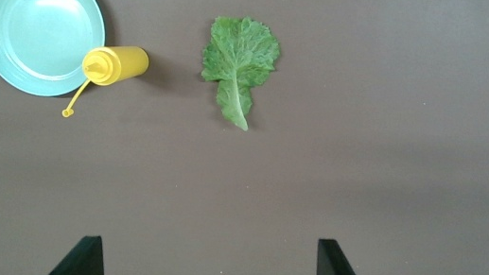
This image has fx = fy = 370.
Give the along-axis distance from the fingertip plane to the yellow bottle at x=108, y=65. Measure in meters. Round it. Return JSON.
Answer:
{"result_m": 0.29}
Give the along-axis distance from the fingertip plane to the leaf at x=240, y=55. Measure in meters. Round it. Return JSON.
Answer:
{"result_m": 0.41}
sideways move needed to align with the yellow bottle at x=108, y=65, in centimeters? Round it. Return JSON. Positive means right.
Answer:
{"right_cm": -14}
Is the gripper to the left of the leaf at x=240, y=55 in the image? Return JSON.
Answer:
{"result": true}
